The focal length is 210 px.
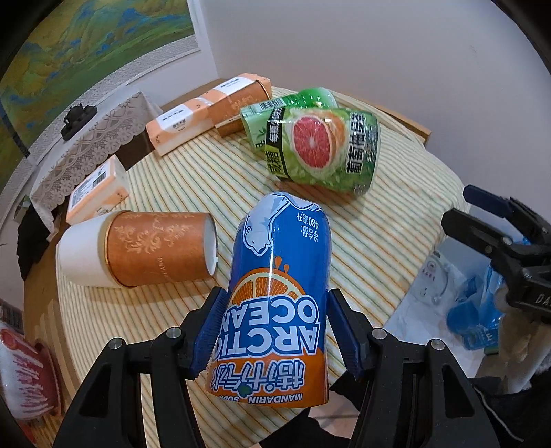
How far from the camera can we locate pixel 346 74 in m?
0.693

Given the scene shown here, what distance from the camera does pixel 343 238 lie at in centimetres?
19.1

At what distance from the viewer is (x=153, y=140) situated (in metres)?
0.261

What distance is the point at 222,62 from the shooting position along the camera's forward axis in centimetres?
118.6

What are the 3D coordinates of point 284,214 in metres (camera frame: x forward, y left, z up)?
(0.117, -0.005, 0.011)

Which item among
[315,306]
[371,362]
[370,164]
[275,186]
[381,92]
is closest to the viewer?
[371,362]

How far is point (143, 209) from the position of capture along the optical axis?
0.785 feet

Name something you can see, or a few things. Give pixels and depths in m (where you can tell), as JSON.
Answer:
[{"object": "blue plastic bag", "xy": [475, 310]}, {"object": "orange paper cup", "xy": [145, 252], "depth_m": 0.135}, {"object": "green grapefruit cup", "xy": [320, 152], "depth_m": 0.163}]

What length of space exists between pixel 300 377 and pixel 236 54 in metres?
1.639

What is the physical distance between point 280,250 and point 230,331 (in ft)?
0.154

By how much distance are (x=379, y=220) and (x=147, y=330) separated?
253mm

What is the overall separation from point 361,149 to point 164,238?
0.547 ft

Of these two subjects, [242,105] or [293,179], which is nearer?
[293,179]

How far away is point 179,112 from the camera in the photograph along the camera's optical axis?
0.282 m

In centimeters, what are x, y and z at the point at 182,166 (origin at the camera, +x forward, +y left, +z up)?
(27.2, 13.4, 9.8)

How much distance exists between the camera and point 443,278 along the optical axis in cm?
82.1

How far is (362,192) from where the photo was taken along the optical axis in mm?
182

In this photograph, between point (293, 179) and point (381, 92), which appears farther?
point (381, 92)
